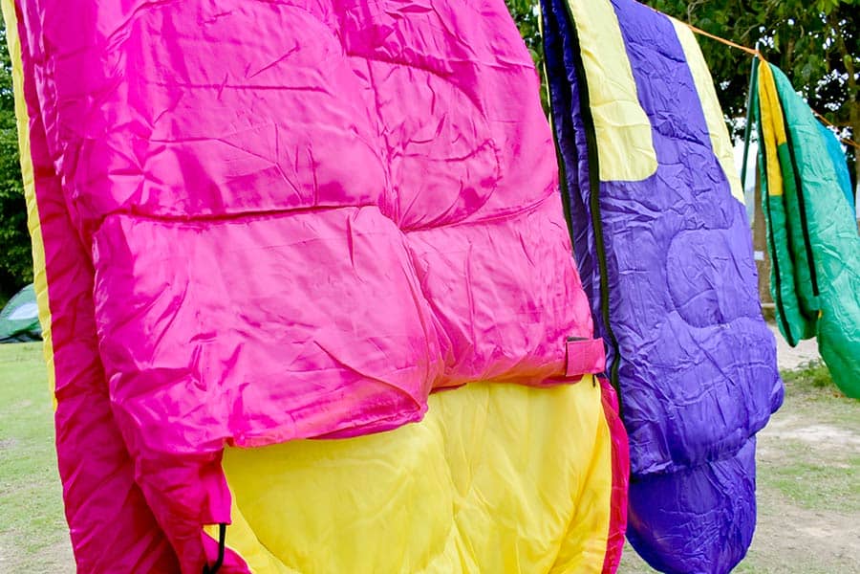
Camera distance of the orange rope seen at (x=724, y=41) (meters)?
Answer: 3.56
